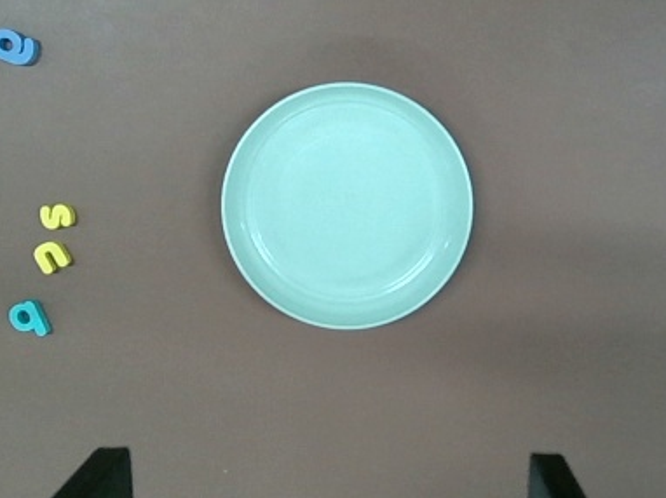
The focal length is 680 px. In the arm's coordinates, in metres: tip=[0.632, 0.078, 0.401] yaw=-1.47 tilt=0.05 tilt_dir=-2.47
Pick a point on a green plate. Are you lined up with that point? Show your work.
Green plate: pixel (349, 206)
Going straight down, the gripper lands at: (351, 220)
Offset right in the picture ≈ -0.001 m
Offset up in the picture ≈ 0.012 m
Picture right, in the arm's axes = (cos(yaw), sin(yaw)) = (cos(-1.47), sin(-1.47)) = (0.101, -0.995)
Picture up, in the arm's axes = (-sin(yaw), cos(yaw)) = (0.995, 0.101)
Move = offset right * picture right + offset up * picture up = -0.001 * (0.101, -0.995) + 0.012 * (0.995, 0.101) = (0.012, 0.002) m
Target = tip + move = (0.632, 0.078) + (0.012, 0.002) = (0.644, 0.080) m
Length of the move = sqrt(0.012^2 + 0.002^2) = 0.012 m
Lined up (within 0.02 m)? 0.012 < 0.02, so yes
